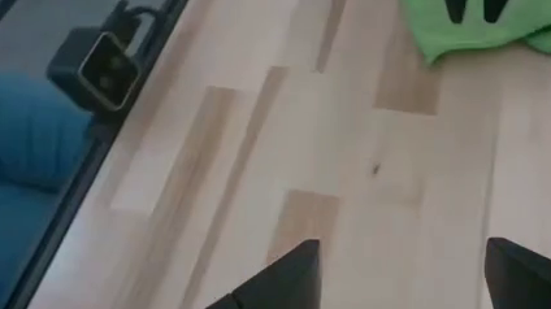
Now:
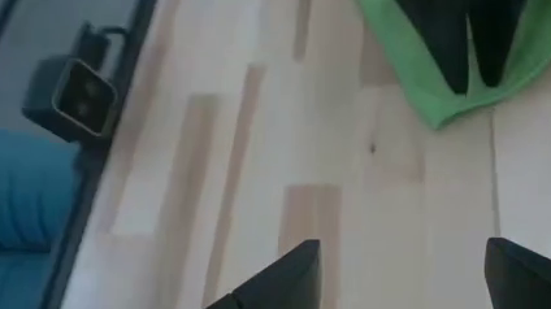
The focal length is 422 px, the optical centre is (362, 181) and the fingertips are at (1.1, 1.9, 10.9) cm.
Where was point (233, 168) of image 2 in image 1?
[239, 163]
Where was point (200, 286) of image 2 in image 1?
[188, 270]
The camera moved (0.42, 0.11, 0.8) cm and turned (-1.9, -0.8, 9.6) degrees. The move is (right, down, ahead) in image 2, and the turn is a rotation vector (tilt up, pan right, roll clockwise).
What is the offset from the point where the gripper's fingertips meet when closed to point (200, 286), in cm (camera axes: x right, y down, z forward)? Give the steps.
Same point in image 1: (188, 270)
Lens distortion: small
Without the rotation = (188, 270) rotated by (1.9, 0.8, -9.6) degrees = (212, 282)
Parallax in x = 212 - 200 = 12 px
Pixels from centre = 212 - 362 = -150 px
Depth = (focal length × move right - pixels from centre × move ahead) / parallax = (422 × 0.42 - (-150) × 0.8) / 12 = (177.24 - (-120)) / 12 = 297.24 / 12 = 24.8 cm
Right of the camera = (x - centre x) × depth / focal length = (200 - 362) × 24.8 / 422 = -9.5 cm
Down from the camera = (y - centre y) × depth / focal length = (286 - 181) × 24.8 / 422 = 6.2 cm
From the fingertips = (right, down, depth) - fingertips = (-9.5, 6.2, 24.8) - (1.1, 1.9, 10.9) = (-10.6, 4.3, 13.9) cm
If I closed now, would that point be between the fingertips? no
